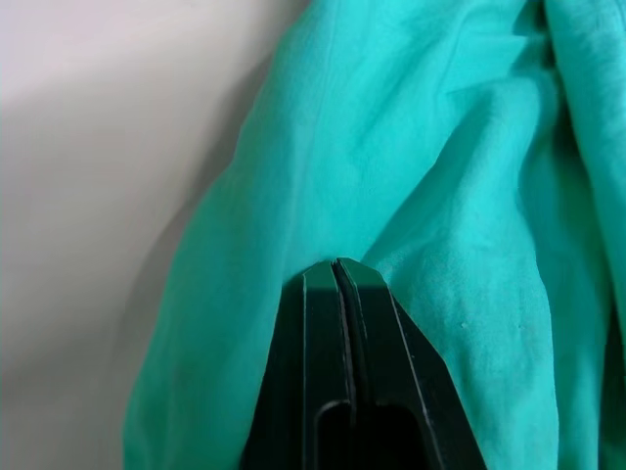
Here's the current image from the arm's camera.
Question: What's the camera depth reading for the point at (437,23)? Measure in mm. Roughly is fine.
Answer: 115 millimeters.

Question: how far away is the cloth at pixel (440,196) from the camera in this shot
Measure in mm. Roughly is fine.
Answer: 102 millimeters.

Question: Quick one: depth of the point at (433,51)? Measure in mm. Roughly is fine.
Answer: 110 millimeters.

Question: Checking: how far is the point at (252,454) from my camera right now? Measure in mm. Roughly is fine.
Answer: 52 millimeters.

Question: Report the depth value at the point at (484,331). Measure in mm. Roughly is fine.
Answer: 87 millimeters.

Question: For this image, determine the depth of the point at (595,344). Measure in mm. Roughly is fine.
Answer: 98 millimeters.

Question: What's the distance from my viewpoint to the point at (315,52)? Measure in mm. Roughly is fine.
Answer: 88 millimeters.

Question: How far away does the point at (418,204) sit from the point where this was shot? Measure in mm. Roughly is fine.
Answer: 102 millimeters.

